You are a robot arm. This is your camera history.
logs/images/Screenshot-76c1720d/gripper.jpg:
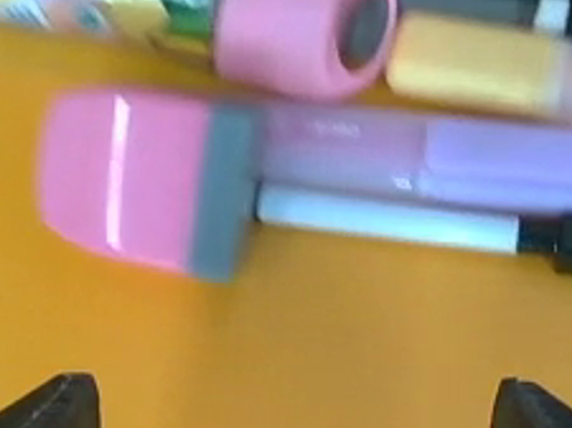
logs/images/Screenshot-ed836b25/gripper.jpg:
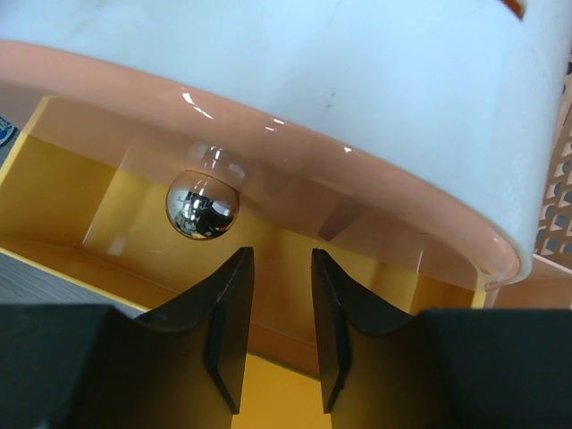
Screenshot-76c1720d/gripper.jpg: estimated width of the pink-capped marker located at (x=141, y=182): 5 cm
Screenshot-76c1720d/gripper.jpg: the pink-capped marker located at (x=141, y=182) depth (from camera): 24 cm
